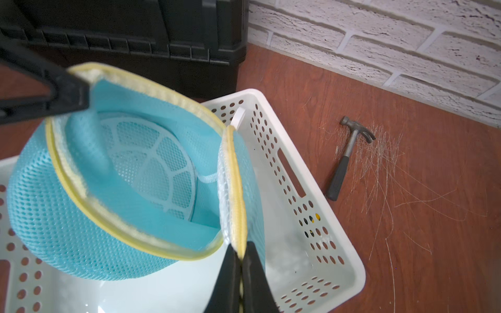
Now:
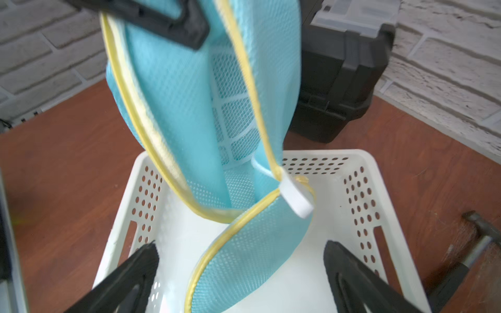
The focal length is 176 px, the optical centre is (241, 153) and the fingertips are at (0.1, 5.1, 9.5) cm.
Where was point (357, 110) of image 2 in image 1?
[236, 52]
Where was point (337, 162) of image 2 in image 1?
[236, 107]
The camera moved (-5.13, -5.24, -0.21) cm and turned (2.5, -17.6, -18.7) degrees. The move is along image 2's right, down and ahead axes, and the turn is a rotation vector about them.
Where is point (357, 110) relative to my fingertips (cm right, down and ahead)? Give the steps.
Match in image 1: (236, 52)
Lens distortion: small, but non-square pixels can throw off triangulation
Depth by eye ≈ 24.8 cm
Right of the camera ≈ 16.3 cm
Down from the camera ≈ -5.6 cm
From the fingertips = (right, down, depth) − fingertips = (16.3, -5.6, 24.8) − (0.1, 5.1, 9.5) = (16.2, -10.7, 15.3) cm
Would closing now pinch that exact spot? no
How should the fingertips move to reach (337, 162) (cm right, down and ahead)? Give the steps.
Match in image 1: (236, 107)
Lens distortion: small, but non-square pixels can throw off triangulation
Depth by eye ≈ 26.5 cm
Right of the camera ≈ 14.4 cm
Down from the camera ≈ 1.2 cm
From the fingertips = (right, down, depth) − fingertips = (14.4, 1.2, 26.5) − (0.1, 5.1, 9.5) = (14.3, -3.9, 17.0) cm
Would closing now pinch that exact spot? no
